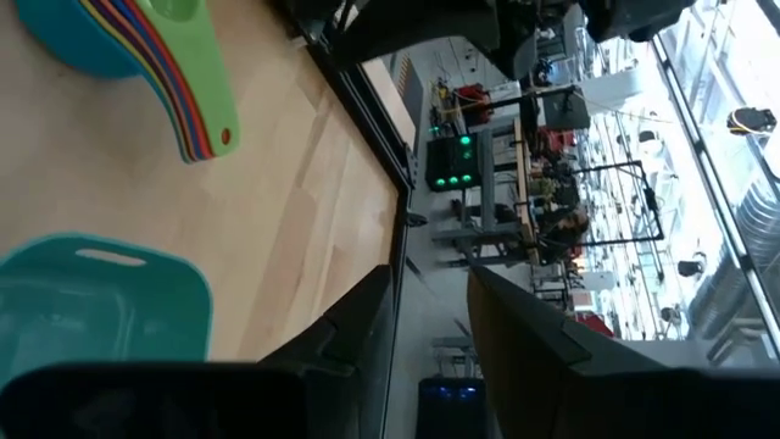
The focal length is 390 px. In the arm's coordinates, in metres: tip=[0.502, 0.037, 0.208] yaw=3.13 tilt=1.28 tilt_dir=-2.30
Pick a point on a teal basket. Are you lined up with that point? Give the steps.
Teal basket: at (106, 300)
Where the gripper would land if lowered straight down: (10, 335)
Error right in the image: about 0.037 m
Error up in the image: about 0.025 m
Image right, in the arm's axes = (cos(yaw), sin(yaw)) = (cos(3.13), sin(3.13)) = (-1.000, 0.012)
Image up, in the arm's axes = (-sin(yaw), cos(yaw)) = (-0.012, -1.000)
Move = error right * image right + error up * image up = 0.037 * (-1.000, 0.012) + 0.025 * (-0.012, -1.000) = (-0.037, -0.025) m
New position = tip + move = (0.502, 0.037) + (-0.037, -0.025) = (0.465, 0.012) m
Length of the move = sqrt((-0.037)^2 + (-0.025)^2) = 0.045 m
Lined up (within 0.02 m)? 0.045 >= 0.02, so no
